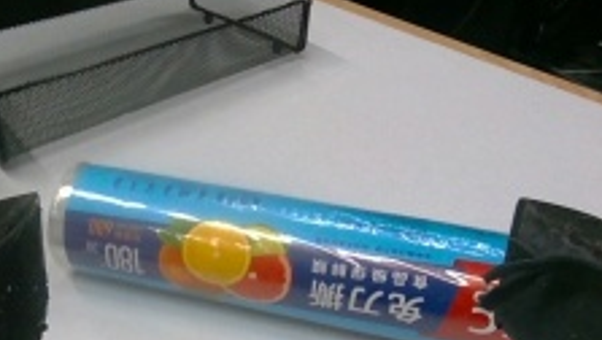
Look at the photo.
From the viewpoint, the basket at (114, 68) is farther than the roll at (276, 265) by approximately 6.3 in.
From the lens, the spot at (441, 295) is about 10.5 in away.
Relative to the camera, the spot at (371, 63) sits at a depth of 22.8 in.
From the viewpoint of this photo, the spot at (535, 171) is 17.4 in away.
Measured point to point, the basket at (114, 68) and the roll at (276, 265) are 9.4 in apart.
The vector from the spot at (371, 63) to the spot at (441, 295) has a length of 13.8 in.
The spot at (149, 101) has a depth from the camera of 18.7 in.
